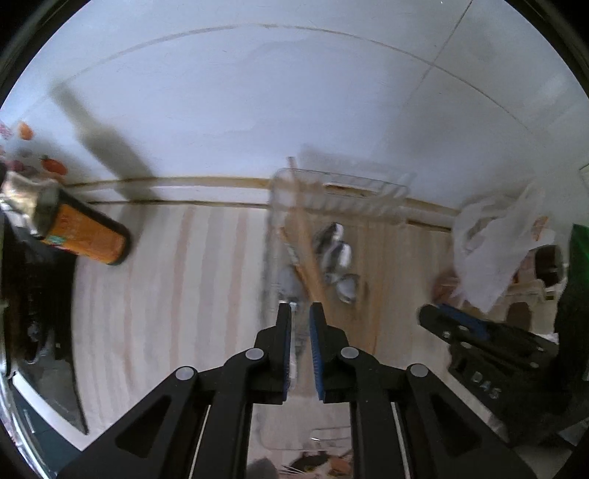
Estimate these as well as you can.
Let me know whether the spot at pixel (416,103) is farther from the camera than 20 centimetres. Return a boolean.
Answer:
False
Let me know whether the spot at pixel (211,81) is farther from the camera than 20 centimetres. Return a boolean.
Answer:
False
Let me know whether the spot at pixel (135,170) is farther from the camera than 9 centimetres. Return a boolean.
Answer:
True
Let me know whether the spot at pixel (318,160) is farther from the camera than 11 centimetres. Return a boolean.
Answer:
True
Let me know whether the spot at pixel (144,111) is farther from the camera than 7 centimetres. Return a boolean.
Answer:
True
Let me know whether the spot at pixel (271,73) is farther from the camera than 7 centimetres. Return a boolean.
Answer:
True
